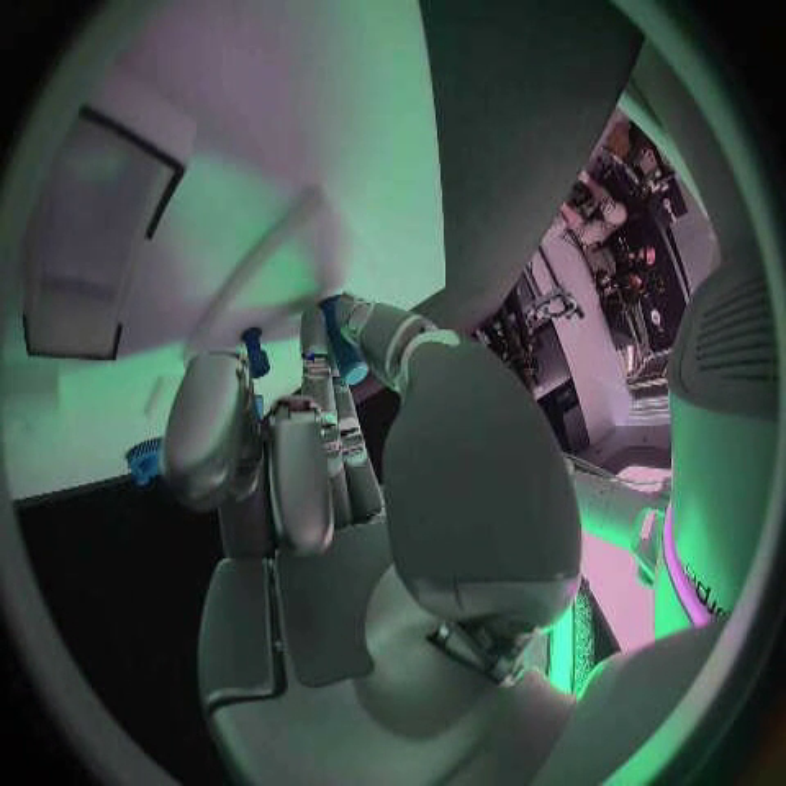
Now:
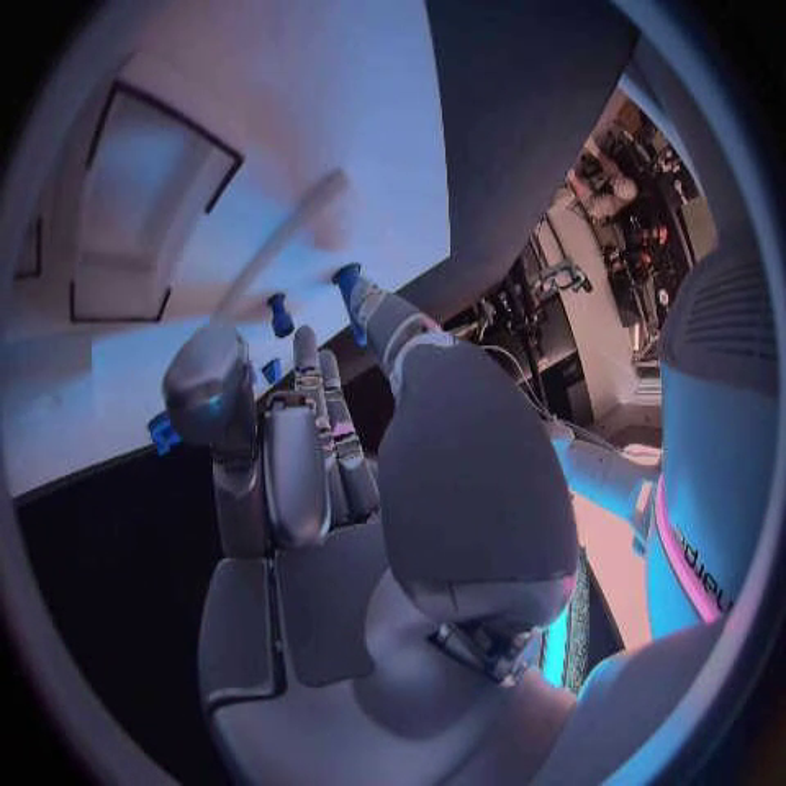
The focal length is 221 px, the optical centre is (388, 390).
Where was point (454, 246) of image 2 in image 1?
[449, 276]
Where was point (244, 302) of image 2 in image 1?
[214, 338]
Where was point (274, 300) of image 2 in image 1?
[248, 336]
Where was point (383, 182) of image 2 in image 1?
[370, 203]
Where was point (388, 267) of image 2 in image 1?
[378, 296]
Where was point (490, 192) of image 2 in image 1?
[488, 218]
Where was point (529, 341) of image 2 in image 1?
[525, 371]
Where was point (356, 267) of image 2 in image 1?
[341, 297]
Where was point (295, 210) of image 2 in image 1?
[266, 234]
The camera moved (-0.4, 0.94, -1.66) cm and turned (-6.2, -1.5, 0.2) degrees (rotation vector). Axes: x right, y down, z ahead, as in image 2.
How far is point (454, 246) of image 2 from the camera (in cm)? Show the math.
In image 1: (449, 276)
Lens distortion: too large to triangulate
Depth by eye ≈ 21.2 cm
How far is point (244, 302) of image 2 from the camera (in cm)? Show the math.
In image 1: (214, 338)
Lens distortion: too large to triangulate
Depth by eye ≈ 11.4 cm
